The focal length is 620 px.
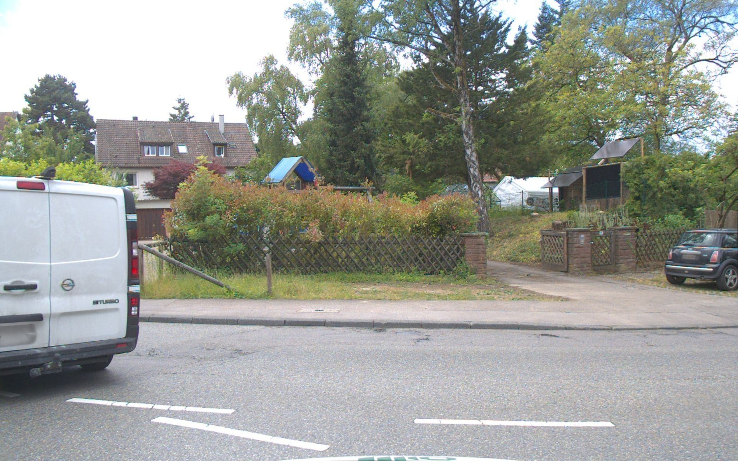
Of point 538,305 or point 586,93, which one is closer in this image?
point 538,305

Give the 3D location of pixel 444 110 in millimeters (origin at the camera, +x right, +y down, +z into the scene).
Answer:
(2623, -4195, 23487)

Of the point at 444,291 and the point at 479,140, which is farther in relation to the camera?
the point at 479,140

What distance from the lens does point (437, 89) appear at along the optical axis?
22315 mm

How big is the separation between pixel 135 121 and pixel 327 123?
104 feet

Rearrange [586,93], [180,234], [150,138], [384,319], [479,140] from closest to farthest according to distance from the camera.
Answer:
[384,319], [180,234], [479,140], [586,93], [150,138]

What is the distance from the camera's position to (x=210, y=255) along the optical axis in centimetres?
1479

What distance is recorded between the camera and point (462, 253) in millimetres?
16102

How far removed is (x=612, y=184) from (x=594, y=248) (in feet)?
22.4

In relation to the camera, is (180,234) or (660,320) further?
(180,234)

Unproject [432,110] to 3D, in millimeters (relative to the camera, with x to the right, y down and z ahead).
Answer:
(2182, -4172, 23407)

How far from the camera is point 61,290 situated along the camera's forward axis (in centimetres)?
543

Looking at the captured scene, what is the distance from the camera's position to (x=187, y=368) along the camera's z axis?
23.2 ft

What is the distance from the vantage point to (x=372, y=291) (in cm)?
1355

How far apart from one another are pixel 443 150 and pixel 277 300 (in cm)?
1422

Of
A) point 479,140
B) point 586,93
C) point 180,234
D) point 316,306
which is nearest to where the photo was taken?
point 316,306

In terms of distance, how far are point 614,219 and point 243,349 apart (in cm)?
1674

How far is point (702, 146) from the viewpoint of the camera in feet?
63.8

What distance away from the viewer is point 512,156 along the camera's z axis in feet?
79.4

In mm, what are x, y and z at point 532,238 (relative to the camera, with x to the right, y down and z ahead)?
(5517, 398, 21739)

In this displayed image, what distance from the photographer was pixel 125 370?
660 centimetres

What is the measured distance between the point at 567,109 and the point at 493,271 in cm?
1502

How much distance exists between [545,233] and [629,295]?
5348mm
